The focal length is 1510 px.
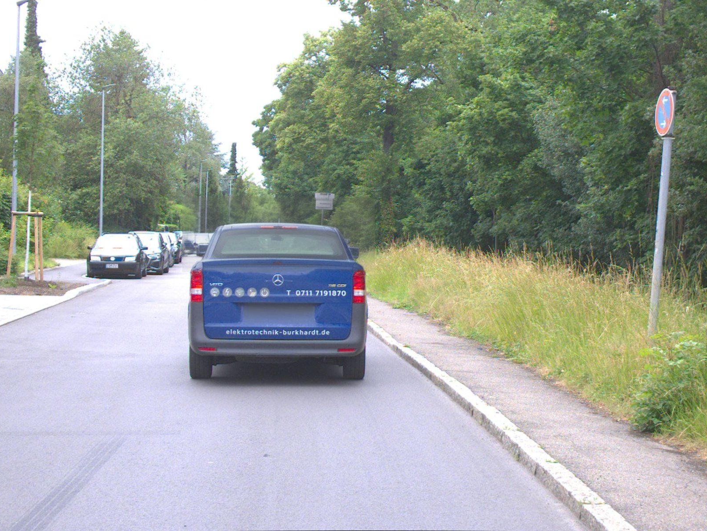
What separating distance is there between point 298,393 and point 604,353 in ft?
10.7

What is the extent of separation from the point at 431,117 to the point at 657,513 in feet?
194

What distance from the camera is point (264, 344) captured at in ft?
48.6

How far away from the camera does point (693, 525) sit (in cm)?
847

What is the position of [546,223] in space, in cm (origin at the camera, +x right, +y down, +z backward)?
(736, -160, -5761)

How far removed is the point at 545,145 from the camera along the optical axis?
50.2m

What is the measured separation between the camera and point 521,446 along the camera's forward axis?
11.3 meters

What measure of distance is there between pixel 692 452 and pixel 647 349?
2.71m

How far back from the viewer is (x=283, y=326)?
49.0ft

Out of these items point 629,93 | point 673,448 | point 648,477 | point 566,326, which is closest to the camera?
point 648,477

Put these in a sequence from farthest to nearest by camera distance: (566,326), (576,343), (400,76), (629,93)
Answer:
(400,76)
(629,93)
(566,326)
(576,343)

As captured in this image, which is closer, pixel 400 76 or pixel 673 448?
pixel 673 448

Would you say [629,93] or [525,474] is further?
[629,93]

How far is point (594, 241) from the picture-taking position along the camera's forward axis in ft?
159

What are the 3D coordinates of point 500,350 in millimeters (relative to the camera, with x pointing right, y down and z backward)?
(2108, 1208, -21630)

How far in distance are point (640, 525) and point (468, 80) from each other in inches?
2257

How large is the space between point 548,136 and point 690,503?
4065 centimetres

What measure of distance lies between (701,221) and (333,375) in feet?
72.5

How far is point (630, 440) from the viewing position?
12.0 meters

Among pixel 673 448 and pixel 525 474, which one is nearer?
pixel 525 474

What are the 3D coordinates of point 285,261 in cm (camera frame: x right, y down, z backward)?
(-67, -4, -1483)

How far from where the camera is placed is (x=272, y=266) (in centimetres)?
1477

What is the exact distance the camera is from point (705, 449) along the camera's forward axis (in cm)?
1105
